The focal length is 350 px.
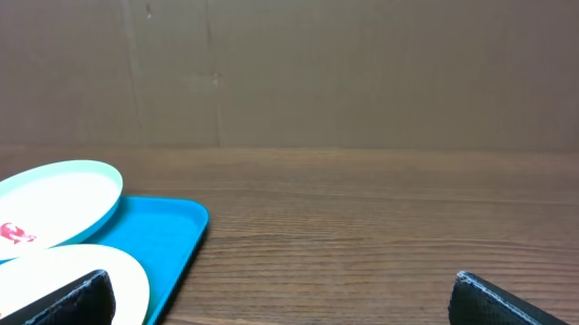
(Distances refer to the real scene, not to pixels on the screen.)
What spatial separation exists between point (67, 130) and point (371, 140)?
573mm

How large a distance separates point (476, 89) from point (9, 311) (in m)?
0.666

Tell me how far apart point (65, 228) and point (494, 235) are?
49.9 cm

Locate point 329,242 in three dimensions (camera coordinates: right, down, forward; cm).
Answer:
(4.4, 8.9, 39.6)

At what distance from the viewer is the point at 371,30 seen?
0.552 meters

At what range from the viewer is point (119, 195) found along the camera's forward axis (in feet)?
1.369

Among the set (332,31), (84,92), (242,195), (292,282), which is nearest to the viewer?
(292,282)

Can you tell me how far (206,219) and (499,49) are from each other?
50.6 cm

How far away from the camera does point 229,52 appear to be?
581mm

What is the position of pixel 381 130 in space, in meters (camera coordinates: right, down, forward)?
(0.159, -0.056, 0.617)

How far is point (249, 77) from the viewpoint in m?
0.595

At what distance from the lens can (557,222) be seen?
1.391 ft

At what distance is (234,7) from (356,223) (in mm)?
382

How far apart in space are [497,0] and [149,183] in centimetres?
58.4

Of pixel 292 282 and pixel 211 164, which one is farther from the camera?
pixel 211 164

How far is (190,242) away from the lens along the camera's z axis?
0.391m

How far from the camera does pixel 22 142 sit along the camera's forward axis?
0.678 metres

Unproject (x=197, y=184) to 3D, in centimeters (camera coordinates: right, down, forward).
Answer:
(-13.6, 3.3, 52.0)

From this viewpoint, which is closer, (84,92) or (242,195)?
(242,195)

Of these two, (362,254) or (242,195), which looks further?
(242,195)

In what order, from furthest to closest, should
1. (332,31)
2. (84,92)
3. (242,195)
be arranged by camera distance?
(84,92), (332,31), (242,195)

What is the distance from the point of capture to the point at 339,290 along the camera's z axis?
331 mm

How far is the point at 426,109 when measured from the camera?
597 millimetres
